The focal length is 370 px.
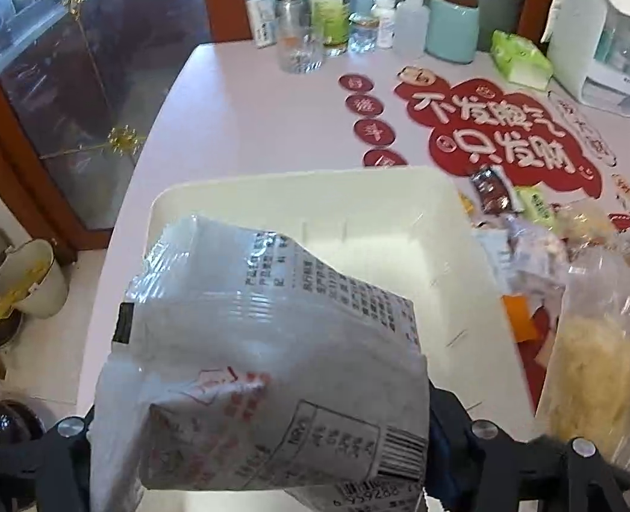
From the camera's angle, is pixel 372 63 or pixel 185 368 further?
pixel 372 63

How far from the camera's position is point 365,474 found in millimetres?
70

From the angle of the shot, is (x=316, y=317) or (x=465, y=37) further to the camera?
(x=465, y=37)

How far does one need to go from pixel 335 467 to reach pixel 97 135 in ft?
3.395

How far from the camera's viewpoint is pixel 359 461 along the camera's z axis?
70mm

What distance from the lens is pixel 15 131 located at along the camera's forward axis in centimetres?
73.2

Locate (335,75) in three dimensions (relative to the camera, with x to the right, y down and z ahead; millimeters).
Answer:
(39, -293, 554)

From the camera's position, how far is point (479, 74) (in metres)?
0.600

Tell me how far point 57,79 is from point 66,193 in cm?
43.2

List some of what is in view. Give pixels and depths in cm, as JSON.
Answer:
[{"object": "grey packet", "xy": [270, 370], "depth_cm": 6.6}, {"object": "white bin", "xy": [397, 207], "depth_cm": 32.8}]

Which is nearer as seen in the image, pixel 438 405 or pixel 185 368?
pixel 185 368

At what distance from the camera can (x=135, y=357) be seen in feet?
0.222

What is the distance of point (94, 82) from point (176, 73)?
0.215 meters

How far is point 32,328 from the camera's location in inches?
39.65

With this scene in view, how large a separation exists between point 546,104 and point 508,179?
303 millimetres

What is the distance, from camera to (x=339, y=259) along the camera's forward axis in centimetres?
34.5

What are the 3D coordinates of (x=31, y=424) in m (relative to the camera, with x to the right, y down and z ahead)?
(-0.778, 0.478, 0.730)

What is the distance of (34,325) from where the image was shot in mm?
1016
